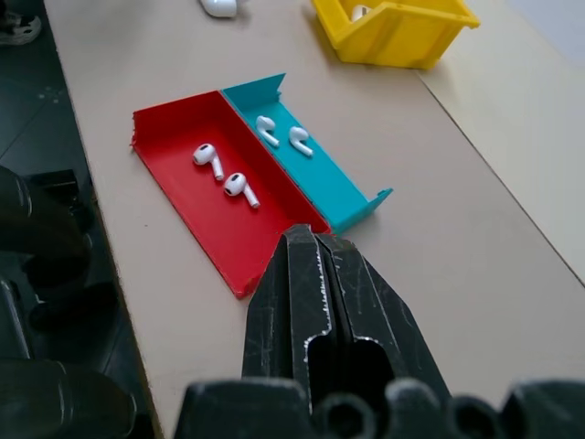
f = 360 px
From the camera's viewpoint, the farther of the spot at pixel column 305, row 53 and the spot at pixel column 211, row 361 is the spot at pixel column 305, row 53.
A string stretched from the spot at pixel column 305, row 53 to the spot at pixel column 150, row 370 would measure 35.9 centimetres.
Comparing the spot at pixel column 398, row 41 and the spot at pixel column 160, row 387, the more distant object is the spot at pixel column 398, row 41.
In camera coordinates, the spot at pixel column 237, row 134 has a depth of 29.1 centimetres.
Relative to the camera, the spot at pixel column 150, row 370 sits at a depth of 20.1 centimetres.
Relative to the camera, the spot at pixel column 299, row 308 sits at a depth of 6.3 centimetres.
